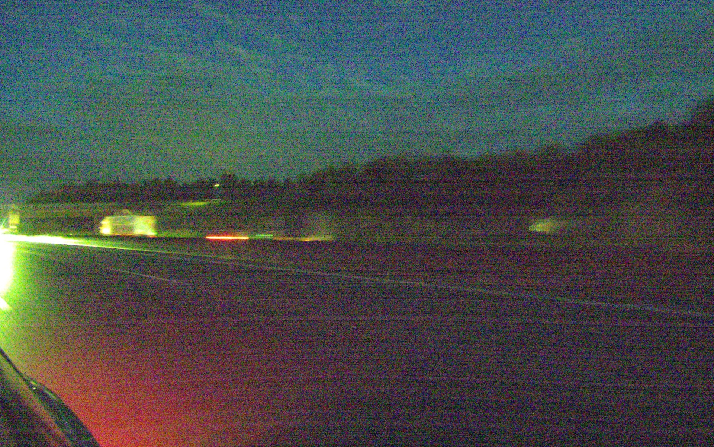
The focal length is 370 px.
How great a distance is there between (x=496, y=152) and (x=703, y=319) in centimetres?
4560

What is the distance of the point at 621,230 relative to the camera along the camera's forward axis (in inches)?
1061

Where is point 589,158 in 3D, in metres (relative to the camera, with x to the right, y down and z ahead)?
(20.02, -5.18, 31.23)

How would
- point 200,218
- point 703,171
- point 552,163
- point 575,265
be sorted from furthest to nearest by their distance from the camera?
point 200,218
point 552,163
point 703,171
point 575,265

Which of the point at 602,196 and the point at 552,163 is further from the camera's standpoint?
the point at 552,163

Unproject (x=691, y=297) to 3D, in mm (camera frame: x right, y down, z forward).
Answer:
(6225, 1346, 6801)

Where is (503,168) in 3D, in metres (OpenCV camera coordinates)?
(14.86, -5.12, 36.23)

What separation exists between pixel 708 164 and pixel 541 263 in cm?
2663

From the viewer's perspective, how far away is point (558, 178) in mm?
33320

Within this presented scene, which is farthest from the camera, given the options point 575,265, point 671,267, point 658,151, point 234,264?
point 658,151

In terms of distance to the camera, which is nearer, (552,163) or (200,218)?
(552,163)

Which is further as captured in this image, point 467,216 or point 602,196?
point 467,216

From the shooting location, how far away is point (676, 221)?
1023 inches

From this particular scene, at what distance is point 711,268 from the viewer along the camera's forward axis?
22.2 feet

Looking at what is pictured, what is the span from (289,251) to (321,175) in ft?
143

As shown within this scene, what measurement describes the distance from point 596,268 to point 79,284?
12984 mm

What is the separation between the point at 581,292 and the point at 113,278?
12.6 m

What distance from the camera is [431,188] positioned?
40500 millimetres

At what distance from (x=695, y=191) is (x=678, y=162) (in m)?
3.58

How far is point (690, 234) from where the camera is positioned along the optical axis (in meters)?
24.1

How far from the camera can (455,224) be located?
36798 millimetres

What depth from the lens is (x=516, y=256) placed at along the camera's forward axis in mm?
9066

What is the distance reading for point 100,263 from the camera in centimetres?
1662
